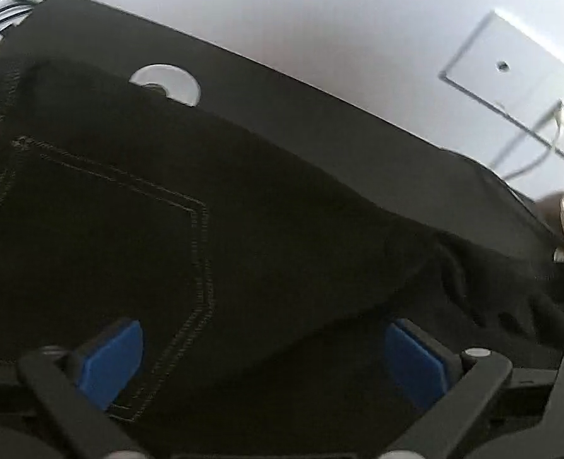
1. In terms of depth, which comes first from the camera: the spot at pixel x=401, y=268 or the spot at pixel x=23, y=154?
The spot at pixel x=23, y=154.
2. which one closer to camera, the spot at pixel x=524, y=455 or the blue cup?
I'd need a view that shows the blue cup, and this one doesn't.
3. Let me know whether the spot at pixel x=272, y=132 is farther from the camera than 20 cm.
Yep.
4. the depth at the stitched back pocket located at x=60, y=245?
26.5 cm.
